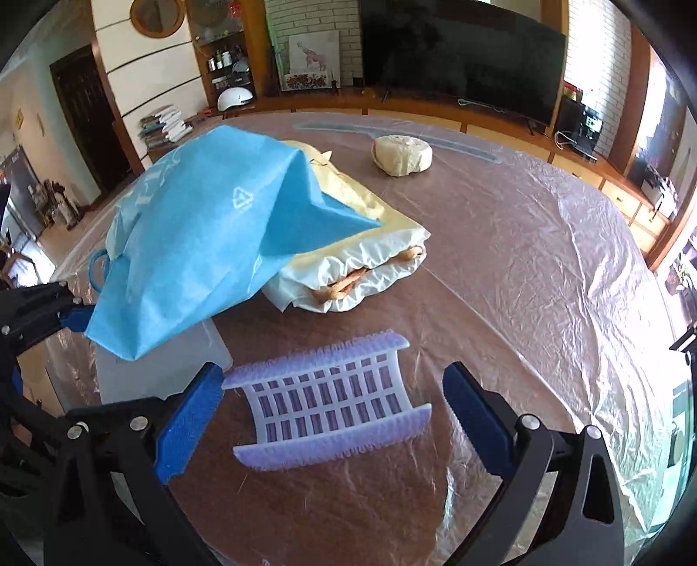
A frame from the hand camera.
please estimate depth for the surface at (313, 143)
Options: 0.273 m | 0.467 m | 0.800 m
0.273 m
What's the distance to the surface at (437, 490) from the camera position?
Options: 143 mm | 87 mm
87 mm
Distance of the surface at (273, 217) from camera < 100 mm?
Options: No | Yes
Yes
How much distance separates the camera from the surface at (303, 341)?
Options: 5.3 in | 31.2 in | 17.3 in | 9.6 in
5.3 in
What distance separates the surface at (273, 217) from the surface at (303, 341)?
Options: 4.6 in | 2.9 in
2.9 in
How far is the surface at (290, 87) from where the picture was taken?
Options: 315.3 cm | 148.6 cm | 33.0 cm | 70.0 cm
148.6 cm
